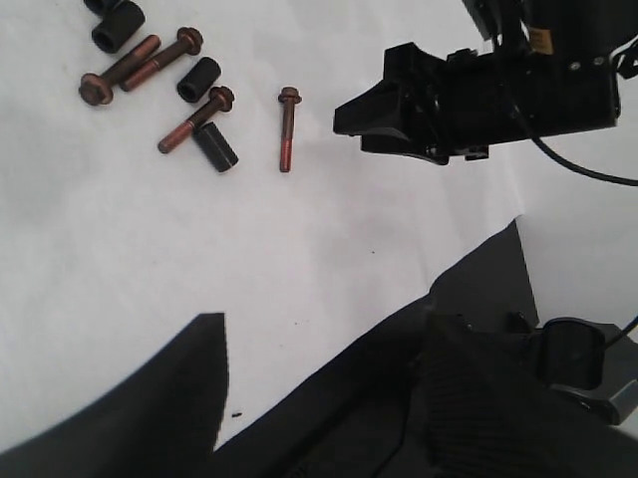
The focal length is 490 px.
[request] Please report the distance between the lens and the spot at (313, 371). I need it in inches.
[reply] 16.1 in.
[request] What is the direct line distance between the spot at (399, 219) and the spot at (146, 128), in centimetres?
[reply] 30.1 cm.
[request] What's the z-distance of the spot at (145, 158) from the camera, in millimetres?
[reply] 327 mm.
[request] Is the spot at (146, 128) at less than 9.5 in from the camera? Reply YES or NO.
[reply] NO.
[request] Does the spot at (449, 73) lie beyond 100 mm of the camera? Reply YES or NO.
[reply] YES.
